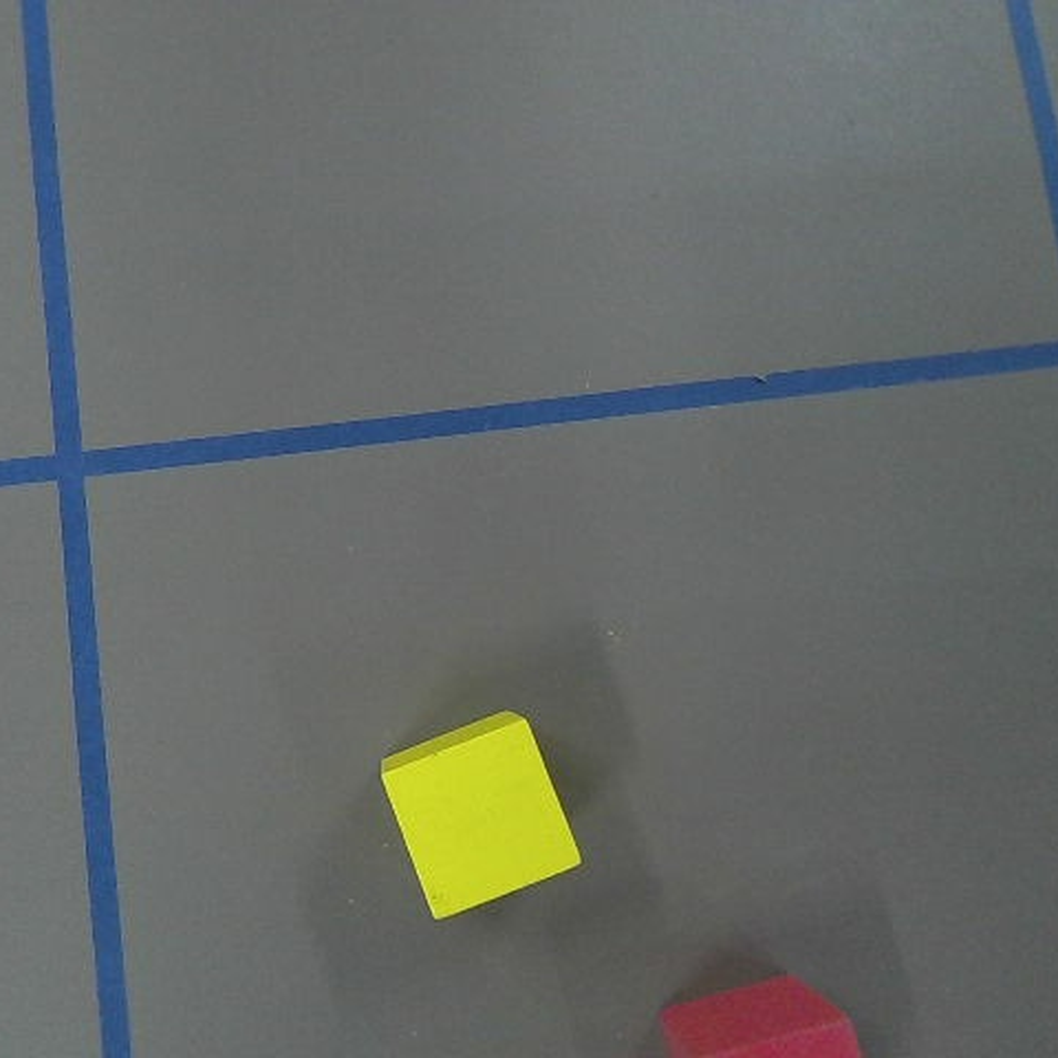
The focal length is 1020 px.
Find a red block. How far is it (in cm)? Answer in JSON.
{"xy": [768, 1019], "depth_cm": 34.1}
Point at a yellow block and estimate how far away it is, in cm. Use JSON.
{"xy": [474, 803], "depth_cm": 32.8}
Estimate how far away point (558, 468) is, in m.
0.390
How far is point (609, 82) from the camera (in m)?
0.407
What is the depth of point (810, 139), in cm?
40.6
